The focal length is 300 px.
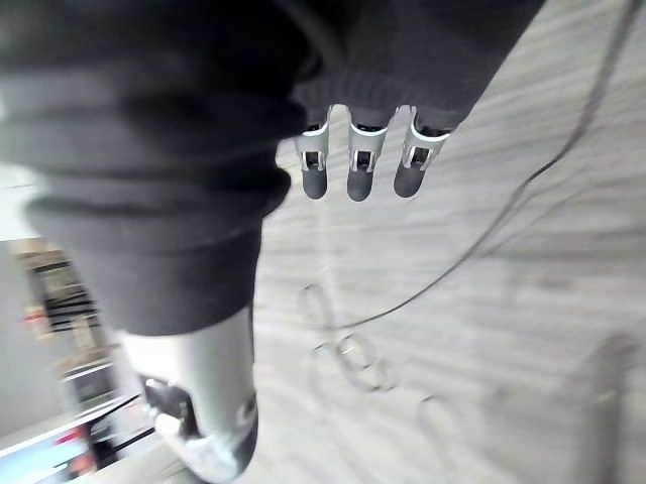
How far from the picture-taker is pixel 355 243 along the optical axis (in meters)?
0.888

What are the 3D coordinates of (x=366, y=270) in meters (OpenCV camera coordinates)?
(0.151, 0.049, 0.881)

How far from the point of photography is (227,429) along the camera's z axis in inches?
3.45

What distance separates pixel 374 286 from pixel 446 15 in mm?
843

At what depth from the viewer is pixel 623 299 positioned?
491 millimetres

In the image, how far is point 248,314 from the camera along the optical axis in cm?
8.1

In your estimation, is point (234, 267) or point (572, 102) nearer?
point (234, 267)

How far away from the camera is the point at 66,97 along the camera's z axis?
0.141ft

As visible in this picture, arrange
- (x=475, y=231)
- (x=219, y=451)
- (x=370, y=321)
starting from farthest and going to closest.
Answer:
(x=370, y=321), (x=475, y=231), (x=219, y=451)

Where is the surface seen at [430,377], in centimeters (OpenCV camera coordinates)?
(31.0, 33.3, 81.7)

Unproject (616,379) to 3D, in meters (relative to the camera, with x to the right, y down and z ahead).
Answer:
(0.516, 0.216, 0.512)

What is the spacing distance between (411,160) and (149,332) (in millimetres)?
125

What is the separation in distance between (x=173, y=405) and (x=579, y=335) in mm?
702

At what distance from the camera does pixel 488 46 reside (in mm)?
66

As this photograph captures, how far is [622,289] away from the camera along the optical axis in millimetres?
489

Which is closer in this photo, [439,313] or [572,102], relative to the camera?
[572,102]

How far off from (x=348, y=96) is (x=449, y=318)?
0.750 m

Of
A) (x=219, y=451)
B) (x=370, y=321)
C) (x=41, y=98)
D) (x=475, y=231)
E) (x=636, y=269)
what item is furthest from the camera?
(x=370, y=321)

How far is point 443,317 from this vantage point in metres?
0.743

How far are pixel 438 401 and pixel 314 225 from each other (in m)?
0.619

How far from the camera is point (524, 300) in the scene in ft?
1.950

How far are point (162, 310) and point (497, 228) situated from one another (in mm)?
670

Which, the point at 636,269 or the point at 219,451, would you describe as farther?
the point at 636,269
